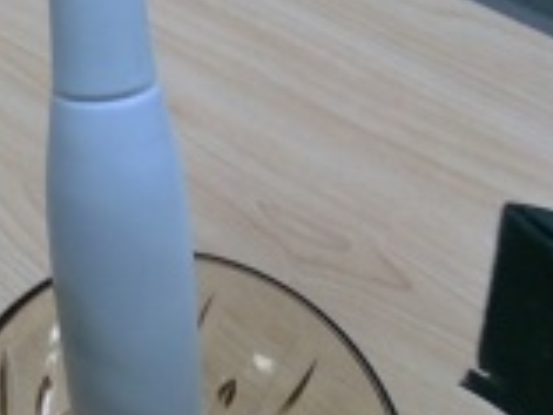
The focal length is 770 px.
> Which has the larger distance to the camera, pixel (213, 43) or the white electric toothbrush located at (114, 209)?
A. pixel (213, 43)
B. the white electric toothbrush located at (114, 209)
A
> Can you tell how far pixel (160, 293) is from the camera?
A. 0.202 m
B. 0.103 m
B
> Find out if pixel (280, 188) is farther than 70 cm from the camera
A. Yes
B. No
B
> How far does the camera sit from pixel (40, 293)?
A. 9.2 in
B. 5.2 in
B
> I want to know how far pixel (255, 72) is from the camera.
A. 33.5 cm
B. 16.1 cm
A
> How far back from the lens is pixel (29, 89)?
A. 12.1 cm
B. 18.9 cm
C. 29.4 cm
C
